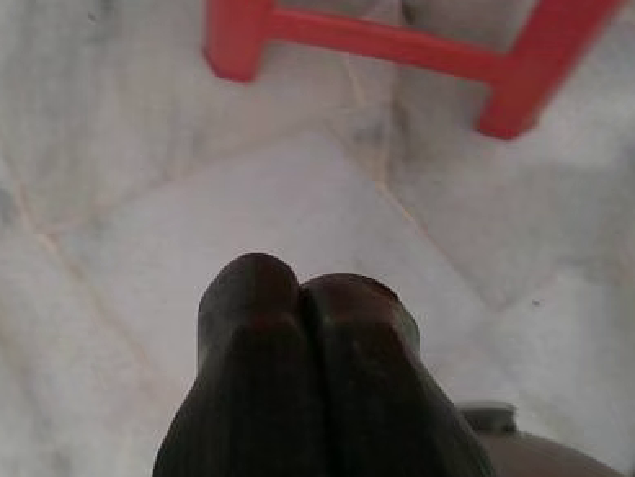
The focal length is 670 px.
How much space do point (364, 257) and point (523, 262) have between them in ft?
0.500

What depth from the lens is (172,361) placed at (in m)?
0.628

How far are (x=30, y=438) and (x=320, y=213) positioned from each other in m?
0.357

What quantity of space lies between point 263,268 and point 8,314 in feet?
2.023

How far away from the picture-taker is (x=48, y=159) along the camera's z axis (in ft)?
2.133

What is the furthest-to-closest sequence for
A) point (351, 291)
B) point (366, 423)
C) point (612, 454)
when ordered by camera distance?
point (612, 454) → point (351, 291) → point (366, 423)

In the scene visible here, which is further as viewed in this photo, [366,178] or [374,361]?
[366,178]

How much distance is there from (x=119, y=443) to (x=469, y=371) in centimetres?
34.1

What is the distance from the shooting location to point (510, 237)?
0.664 metres

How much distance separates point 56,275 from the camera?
0.635m

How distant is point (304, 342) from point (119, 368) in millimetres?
597

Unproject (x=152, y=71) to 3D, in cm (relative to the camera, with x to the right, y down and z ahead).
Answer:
(-16.8, -17.0, 66.7)

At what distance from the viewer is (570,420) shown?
644mm

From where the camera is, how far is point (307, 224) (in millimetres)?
652

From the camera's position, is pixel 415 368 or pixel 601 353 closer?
pixel 415 368

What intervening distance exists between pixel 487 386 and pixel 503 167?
0.212 m

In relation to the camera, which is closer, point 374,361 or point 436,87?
point 374,361

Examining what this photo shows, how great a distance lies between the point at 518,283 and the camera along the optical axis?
0.659 metres

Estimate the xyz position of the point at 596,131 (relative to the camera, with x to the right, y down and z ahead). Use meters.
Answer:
(0.272, -0.104, 0.682)

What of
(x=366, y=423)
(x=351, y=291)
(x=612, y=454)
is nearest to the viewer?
(x=366, y=423)

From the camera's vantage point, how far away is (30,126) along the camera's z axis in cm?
65.4

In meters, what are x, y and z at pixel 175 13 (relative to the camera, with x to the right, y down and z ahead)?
(-0.146, -0.230, 0.675)

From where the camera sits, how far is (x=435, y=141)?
2.198 ft
